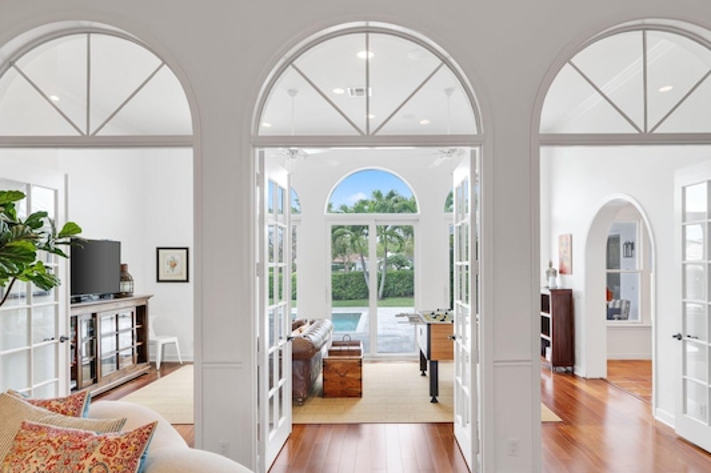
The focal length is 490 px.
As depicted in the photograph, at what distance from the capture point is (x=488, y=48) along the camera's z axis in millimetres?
3048

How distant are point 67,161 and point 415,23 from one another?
4.69 m

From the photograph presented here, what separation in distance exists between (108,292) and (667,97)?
6.10 m

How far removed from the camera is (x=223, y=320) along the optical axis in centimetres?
307

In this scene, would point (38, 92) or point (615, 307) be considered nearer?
point (38, 92)

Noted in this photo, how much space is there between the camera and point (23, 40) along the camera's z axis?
10.6 feet

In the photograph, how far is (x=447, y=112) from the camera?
606 cm

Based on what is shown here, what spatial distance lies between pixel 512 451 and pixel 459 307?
1.15 m

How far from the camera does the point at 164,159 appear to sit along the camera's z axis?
299 inches

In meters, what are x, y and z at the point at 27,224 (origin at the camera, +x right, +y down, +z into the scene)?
(-1.78, -0.06, 2.74)

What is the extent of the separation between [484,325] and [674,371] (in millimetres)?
2380

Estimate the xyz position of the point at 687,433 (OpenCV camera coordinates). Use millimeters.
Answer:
(2624, 1560, 3708)

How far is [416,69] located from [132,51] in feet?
8.14

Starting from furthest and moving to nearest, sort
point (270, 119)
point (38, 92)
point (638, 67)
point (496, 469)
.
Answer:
point (270, 119) > point (638, 67) > point (38, 92) > point (496, 469)

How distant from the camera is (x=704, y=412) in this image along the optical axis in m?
3.51

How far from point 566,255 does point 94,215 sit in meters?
6.23

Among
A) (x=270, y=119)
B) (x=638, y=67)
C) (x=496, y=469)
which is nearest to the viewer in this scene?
(x=496, y=469)

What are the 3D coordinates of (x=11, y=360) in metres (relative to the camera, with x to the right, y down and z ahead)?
(-2.36, 0.86, 3.44)

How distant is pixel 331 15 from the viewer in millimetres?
3086

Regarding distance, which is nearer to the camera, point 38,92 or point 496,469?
point 496,469

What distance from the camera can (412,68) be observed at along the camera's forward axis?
464cm

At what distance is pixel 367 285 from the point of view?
26.0ft

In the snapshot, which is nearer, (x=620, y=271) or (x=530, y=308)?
(x=530, y=308)
